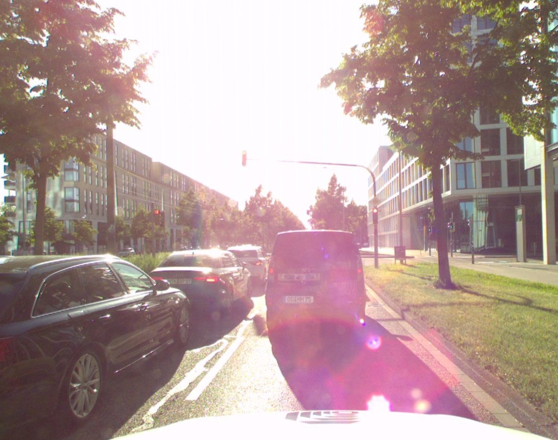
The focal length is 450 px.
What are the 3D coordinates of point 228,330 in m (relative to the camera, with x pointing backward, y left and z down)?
(-8.03, 0.85, 1.95)

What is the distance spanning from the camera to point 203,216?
232 feet

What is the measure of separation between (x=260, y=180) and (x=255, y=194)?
2391 millimetres

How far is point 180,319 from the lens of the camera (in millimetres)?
6774

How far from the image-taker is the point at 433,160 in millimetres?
13133

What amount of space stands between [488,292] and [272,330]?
22.7 ft

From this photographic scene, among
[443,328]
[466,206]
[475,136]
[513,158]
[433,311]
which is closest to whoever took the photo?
[443,328]

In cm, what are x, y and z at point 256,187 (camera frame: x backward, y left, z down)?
(-7126, 302, -482)

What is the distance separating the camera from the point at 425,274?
714 inches

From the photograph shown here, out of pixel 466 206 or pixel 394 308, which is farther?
pixel 466 206

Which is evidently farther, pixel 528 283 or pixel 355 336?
pixel 528 283

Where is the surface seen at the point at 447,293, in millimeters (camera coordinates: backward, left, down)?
(-11396, -4470, 1927)

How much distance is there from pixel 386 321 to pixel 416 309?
0.71m

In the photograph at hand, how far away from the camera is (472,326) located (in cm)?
686

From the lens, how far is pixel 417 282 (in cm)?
1483

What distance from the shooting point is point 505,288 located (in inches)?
503

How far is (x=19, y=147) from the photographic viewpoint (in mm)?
13209

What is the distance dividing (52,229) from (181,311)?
5231 centimetres

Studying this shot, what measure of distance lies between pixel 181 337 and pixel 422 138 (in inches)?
372

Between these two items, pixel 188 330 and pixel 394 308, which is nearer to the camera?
pixel 188 330

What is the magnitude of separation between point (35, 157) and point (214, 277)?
9.10 meters

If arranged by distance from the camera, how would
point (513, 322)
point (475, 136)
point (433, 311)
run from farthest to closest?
point (475, 136)
point (433, 311)
point (513, 322)

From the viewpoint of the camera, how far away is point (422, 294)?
37.0 ft
